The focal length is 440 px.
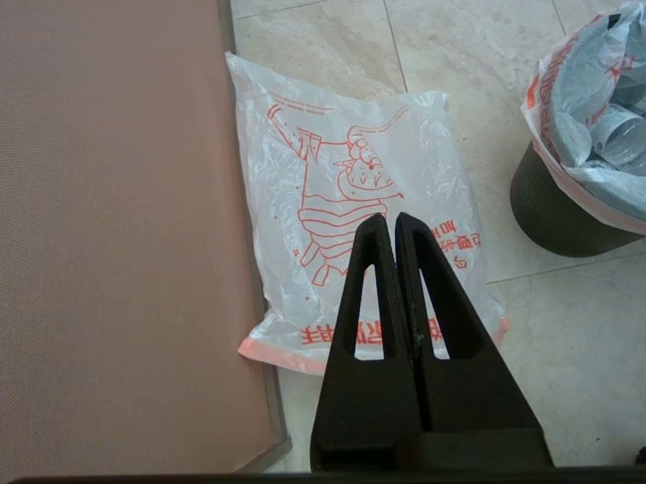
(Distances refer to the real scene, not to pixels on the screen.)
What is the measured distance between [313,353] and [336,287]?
8.6 centimetres

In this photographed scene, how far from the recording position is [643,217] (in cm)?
41.0

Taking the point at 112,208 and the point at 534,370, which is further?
the point at 534,370

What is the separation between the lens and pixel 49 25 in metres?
0.351

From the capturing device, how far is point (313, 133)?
686mm

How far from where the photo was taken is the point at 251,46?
35.51 inches

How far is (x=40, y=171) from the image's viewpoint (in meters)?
0.316

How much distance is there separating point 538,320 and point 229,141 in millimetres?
538

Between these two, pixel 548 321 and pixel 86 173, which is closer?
pixel 86 173

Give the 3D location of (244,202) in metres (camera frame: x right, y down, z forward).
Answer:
(-0.113, -0.056, 0.650)

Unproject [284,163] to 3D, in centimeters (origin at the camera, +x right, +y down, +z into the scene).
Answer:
(-5.1, -10.4, 59.3)

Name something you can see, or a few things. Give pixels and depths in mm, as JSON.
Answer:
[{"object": "bin", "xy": [551, 211], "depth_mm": 593}]

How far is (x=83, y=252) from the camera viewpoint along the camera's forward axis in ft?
1.116

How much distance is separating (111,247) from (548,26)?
840 mm

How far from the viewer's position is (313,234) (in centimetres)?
57.1

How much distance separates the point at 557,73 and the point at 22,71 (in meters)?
0.483

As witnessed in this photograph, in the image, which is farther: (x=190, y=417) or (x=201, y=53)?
(x=201, y=53)

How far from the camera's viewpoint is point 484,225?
2.372 ft
